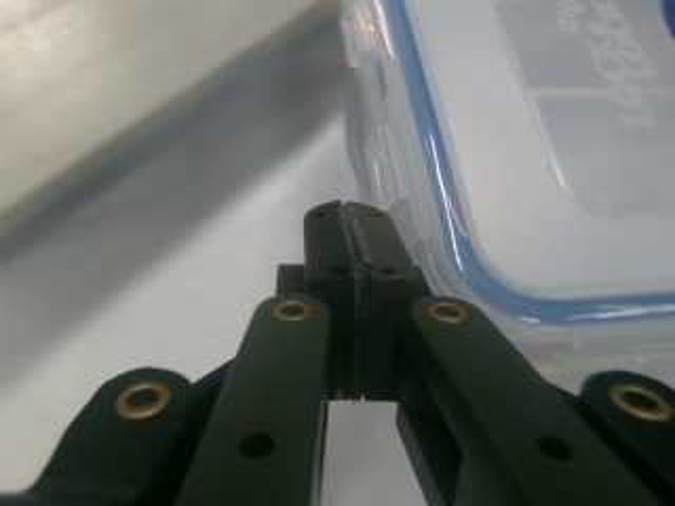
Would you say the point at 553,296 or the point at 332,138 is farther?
the point at 332,138

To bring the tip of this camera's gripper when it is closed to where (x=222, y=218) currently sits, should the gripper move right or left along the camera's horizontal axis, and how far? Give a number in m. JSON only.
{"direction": "left", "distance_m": 0.043}

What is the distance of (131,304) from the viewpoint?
136 millimetres

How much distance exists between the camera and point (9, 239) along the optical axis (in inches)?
5.38

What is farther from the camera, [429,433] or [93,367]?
[93,367]

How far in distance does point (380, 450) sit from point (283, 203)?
0.085 meters

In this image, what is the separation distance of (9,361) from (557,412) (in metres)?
0.138

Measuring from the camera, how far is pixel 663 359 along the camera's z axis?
0.150 metres

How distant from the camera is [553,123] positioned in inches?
7.66

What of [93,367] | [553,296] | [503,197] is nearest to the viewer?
[93,367]

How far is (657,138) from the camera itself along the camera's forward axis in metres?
0.199

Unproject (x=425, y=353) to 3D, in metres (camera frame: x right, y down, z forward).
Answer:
(0.014, 0.016, 0.072)

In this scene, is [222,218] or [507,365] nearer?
[507,365]

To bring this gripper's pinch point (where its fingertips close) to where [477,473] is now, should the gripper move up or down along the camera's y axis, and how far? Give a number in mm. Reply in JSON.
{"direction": "down", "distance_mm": 25}

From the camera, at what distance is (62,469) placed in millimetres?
49

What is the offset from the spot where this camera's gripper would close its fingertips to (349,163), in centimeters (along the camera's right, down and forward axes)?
(0.0, -3.5, 5.9)

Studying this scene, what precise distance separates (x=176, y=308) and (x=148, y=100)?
73mm

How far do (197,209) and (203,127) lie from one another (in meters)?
0.036

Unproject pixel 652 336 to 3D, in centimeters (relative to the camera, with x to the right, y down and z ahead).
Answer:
(9.9, 2.6, 14.9)

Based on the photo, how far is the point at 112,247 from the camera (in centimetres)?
14.3

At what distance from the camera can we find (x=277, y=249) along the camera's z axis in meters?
0.151

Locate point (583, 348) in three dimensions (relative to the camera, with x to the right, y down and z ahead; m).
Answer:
(0.075, 0.030, 0.144)

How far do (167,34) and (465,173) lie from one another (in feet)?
0.405

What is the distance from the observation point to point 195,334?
135 millimetres

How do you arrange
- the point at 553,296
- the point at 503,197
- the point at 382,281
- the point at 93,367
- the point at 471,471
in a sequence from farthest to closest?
the point at 503,197, the point at 553,296, the point at 93,367, the point at 382,281, the point at 471,471

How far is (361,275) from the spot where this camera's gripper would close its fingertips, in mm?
24

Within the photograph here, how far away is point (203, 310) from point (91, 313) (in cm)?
3.3
